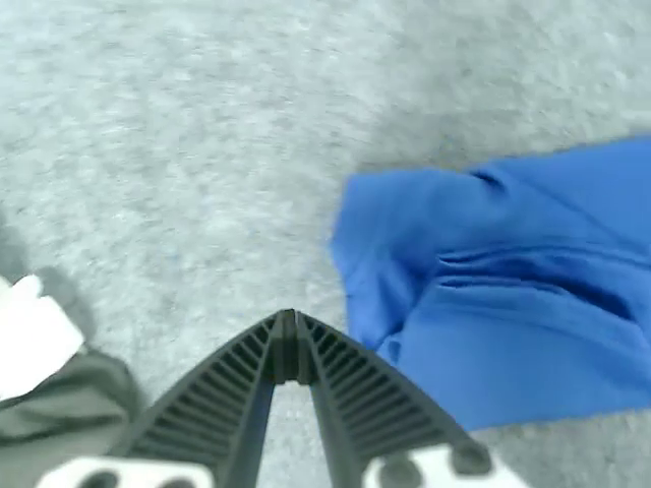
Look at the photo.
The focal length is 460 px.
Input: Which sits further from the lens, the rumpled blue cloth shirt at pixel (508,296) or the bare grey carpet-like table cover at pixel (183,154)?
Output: The bare grey carpet-like table cover
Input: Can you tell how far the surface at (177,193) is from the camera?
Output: 24.5 centimetres
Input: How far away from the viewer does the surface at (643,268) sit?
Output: 21.7 centimetres
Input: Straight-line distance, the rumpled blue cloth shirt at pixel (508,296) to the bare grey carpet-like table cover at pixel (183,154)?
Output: 17.9 centimetres
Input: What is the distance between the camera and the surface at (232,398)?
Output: 9.5 centimetres
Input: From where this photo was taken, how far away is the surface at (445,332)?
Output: 20.8 centimetres
